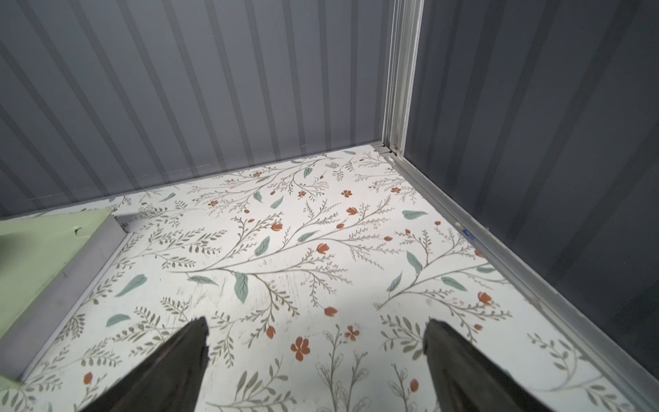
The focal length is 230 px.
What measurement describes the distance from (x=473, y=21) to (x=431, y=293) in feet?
1.081

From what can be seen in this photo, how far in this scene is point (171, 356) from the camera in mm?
72

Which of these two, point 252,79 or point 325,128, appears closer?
point 252,79

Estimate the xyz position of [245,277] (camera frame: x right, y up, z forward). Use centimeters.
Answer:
(-8.1, -7.7, 25.3)

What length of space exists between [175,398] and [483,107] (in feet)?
1.326

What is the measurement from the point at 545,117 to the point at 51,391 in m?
0.515

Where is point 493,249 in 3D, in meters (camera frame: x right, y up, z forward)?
(0.216, -0.055, 0.285)

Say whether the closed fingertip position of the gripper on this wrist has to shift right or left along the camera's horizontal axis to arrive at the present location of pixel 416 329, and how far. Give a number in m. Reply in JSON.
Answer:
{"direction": "right", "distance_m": 0.084}

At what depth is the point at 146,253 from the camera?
29.3 centimetres

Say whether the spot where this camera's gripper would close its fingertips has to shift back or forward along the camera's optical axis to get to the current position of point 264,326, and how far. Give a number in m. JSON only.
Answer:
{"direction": "forward", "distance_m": 0.116}

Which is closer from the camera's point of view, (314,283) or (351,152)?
(314,283)

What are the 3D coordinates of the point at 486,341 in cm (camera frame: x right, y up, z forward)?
(13.9, -10.8, 19.1)

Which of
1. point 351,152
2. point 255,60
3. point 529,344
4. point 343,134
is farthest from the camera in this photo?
point 343,134

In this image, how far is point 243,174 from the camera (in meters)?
0.437

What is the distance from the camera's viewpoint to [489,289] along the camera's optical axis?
0.736 ft

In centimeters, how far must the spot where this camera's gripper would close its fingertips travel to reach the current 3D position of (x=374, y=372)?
11.9

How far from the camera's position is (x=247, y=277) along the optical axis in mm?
253

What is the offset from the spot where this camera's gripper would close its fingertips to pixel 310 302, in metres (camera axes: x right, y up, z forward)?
(-0.009, -0.041, 0.130)

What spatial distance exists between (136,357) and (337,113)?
0.458 metres

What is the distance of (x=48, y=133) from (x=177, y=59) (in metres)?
0.252

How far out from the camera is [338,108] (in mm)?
481

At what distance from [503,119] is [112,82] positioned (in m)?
0.582

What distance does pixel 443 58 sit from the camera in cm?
36.6

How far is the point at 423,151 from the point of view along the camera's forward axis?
45.7 cm

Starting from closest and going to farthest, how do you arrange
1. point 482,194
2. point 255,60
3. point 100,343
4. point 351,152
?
point 100,343 → point 482,194 → point 255,60 → point 351,152

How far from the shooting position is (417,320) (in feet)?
0.679

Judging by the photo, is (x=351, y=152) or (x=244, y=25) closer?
(x=244, y=25)
